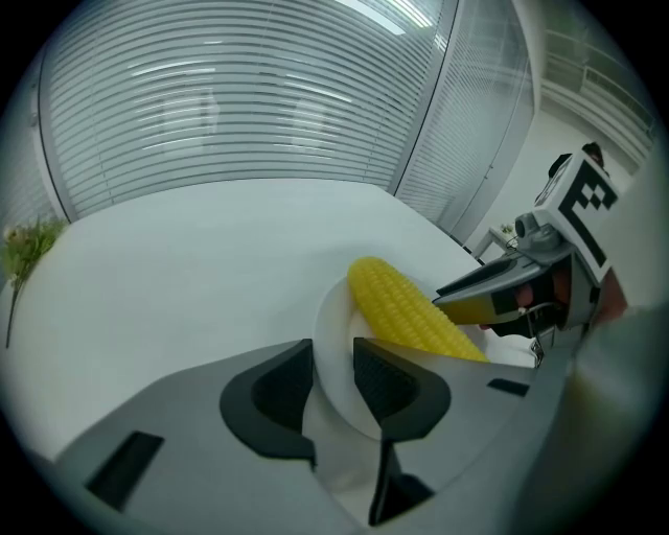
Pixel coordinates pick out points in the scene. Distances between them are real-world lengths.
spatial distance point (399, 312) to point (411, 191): 28.7 in
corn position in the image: (402, 308)
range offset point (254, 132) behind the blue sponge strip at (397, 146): blue sponge strip not found
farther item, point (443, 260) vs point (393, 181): point (393, 181)
